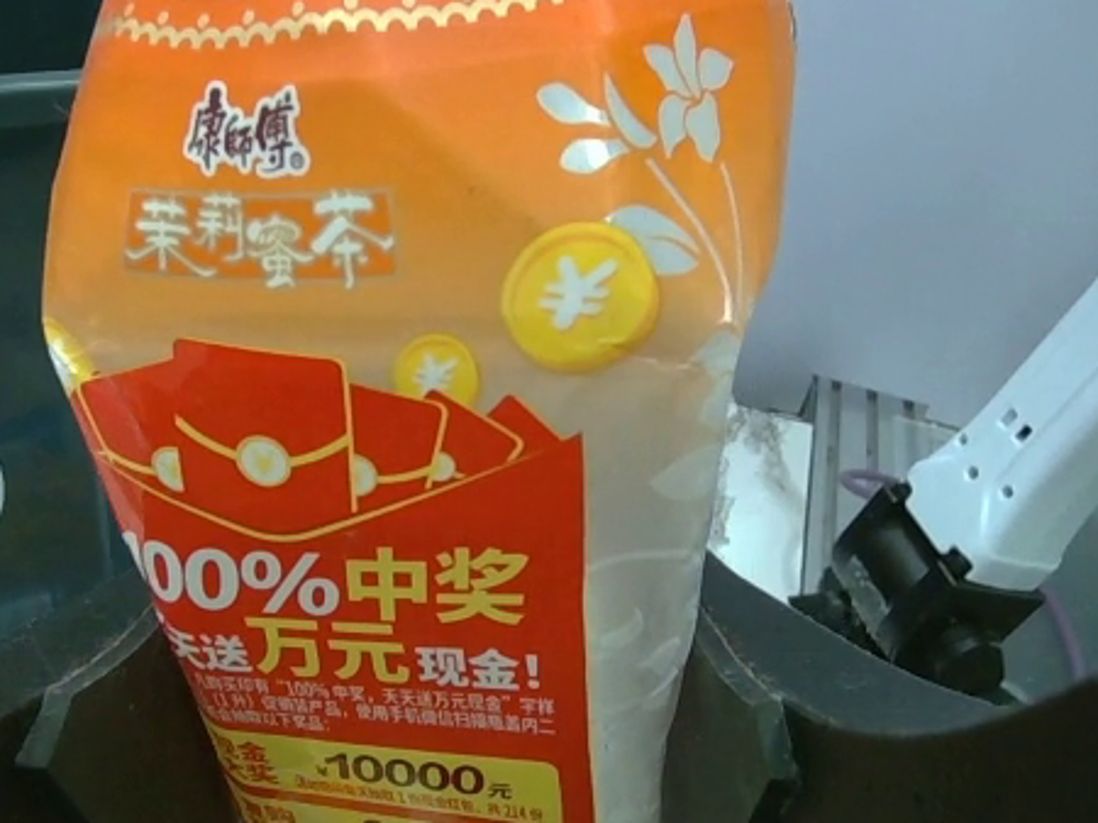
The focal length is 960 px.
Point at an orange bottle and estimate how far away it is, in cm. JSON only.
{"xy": [423, 174], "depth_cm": 6.6}
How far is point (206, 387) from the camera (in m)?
0.073
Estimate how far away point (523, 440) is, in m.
0.070
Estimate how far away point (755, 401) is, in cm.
81.2
